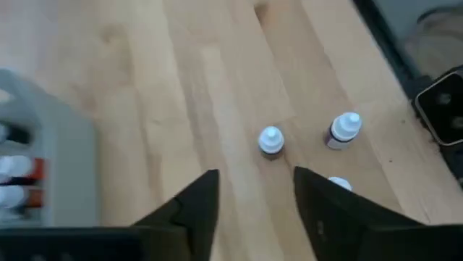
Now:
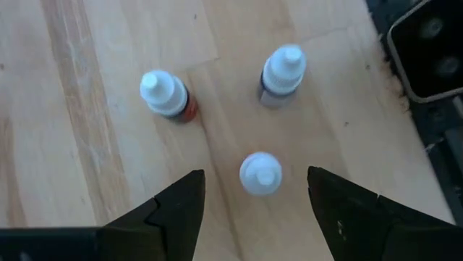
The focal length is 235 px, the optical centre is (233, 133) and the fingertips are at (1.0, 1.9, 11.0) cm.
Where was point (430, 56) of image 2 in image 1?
[447, 115]
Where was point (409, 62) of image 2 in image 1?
[433, 119]
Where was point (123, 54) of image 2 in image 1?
[231, 114]
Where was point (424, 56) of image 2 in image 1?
[442, 115]
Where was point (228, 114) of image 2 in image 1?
[305, 153]
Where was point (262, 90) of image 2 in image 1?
[329, 138]
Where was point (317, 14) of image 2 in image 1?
[362, 87]
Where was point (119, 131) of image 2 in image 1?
[229, 164]
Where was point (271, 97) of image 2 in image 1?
[337, 142]
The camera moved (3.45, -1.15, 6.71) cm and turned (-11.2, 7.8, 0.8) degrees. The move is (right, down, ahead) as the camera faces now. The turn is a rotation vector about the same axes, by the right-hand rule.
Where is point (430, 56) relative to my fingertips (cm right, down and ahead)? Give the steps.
Same point in image 1: (447, 115)
Lens distortion: small
Corrected for the turn = (447, 115) rotated by (11.2, -7.8, -0.8) degrees = (400, 69)
Parallax in x = 400 - 430 = -30 px
Pixels from centre = 400 - 233 = 167 px
Depth = (focal length * move right - pixels from centre * move ahead) / parallax = (235 * 3.45 - 167 * 6.71) / (-30) = (810.75 - 1120.57) / (-30) = -309.82 / (-30) = 10.3 cm
Right of the camera ~ 8.8 cm
Down from the camera ~ -3.4 cm
Offset = (right, down, depth) - fingertips = (8.8, -3.4, 10.3) - (1.0, 1.9, 11.0) = (7.8, -5.3, -0.7) cm
Between the fingers? no
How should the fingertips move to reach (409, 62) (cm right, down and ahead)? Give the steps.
Same point in image 1: (433, 119)
Lens distortion: small
Corrected for the turn = (433, 119) rotated by (11.2, -7.8, -0.8) degrees = (388, 73)
Parallax in x = 388 - 409 = -21 px
Pixels from centre = 388 - 233 = 155 px
Depth = (focal length * move right - pixels from centre * move ahead) / parallax = (235 * 3.45 - 155 * 6.71) / (-21) = (810.75 - 1040.05) / (-21) = -229.3 / (-21) = 10.9 cm
Right of the camera = (x - centre x) * depth / focal length = (409 - 233) * 10.9 / 235 = 8.2 cm
Down from the camera = (y - centre y) * depth / focal length = (62 - 133) * 10.9 / 235 = -3.3 cm
Offset = (right, down, depth) - fingertips = (8.2, -3.3, 10.9) - (1.0, 1.9, 11.0) = (7.2, -5.2, -0.1) cm
Between the fingers? no
